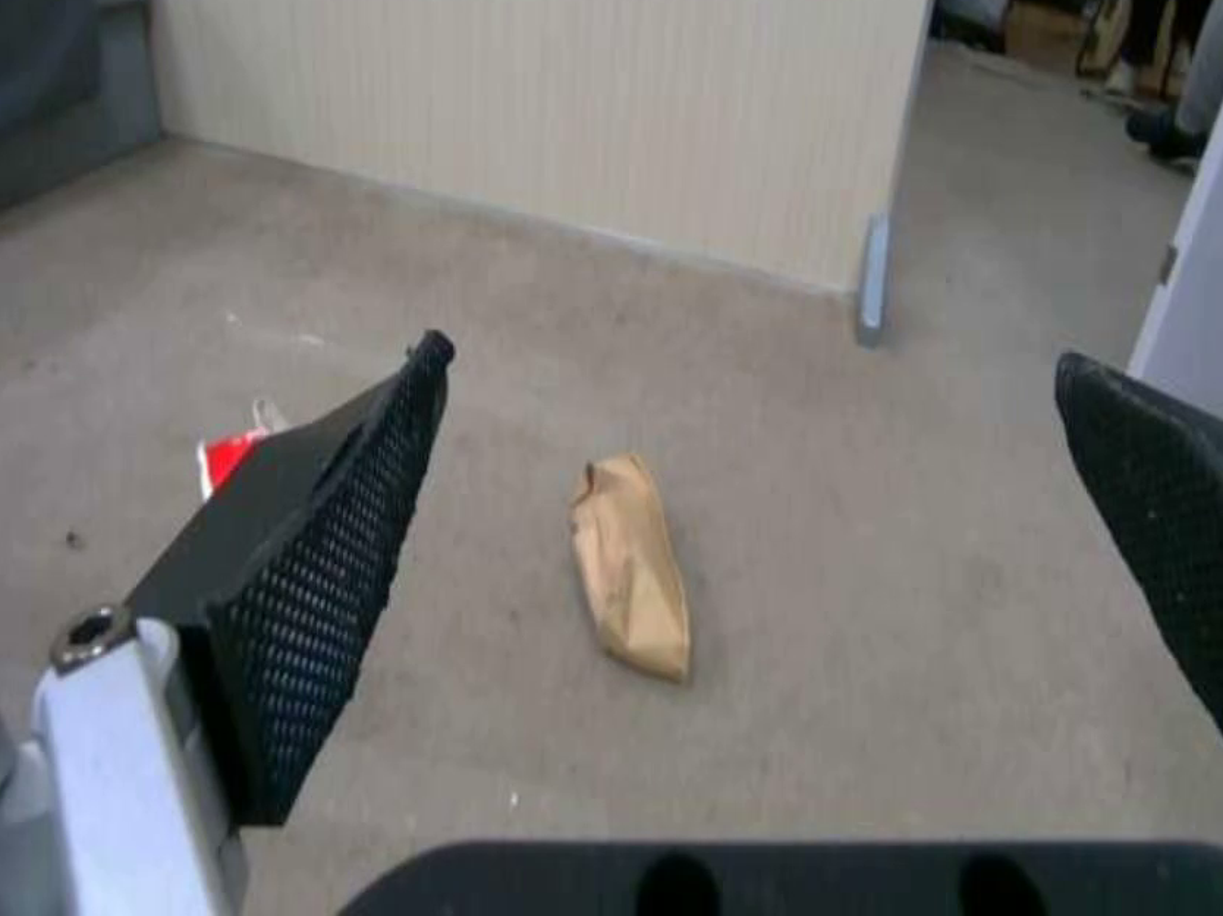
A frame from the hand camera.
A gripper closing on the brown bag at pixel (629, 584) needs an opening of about 8 cm.
